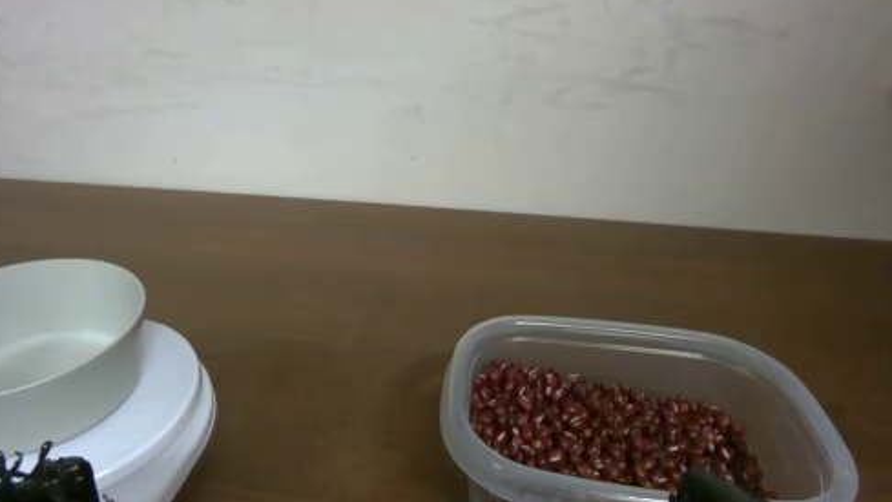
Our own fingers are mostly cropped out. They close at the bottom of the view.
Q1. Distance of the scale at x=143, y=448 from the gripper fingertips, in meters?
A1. 0.223 m

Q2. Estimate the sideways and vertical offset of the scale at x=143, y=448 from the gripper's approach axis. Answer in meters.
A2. left: 0.118 m; down: 0.118 m

